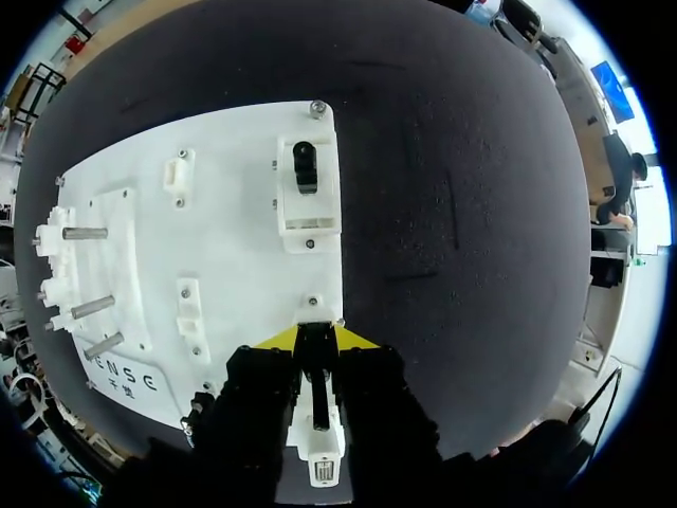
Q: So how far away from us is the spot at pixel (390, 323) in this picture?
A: I'd say 14.1 centimetres.
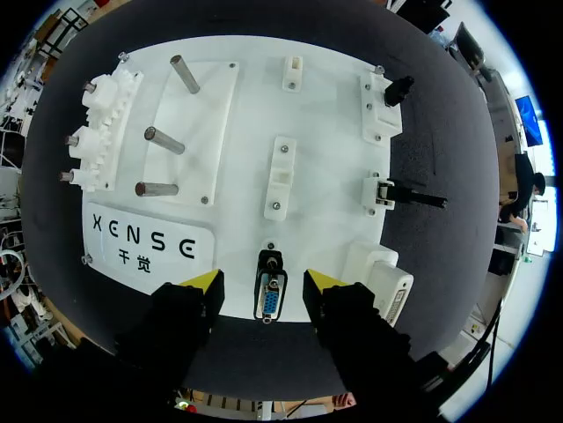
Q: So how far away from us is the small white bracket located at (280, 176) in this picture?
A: I'd say 12.7 centimetres.
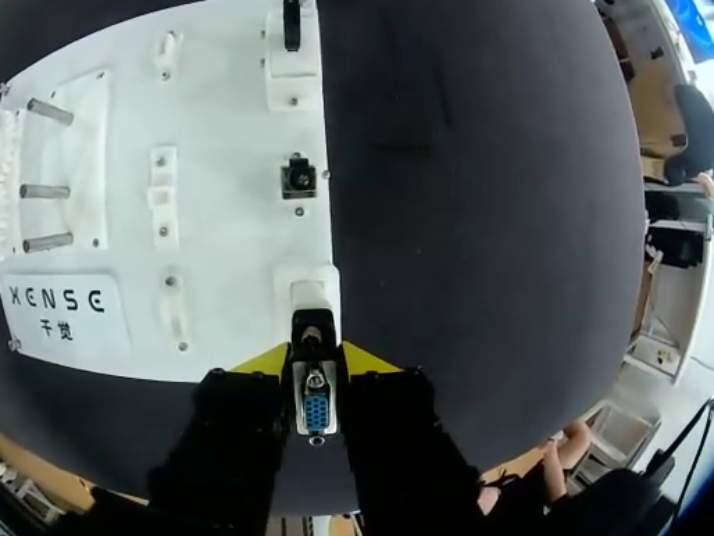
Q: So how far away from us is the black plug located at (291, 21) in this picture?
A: I'd say 9.4 centimetres.
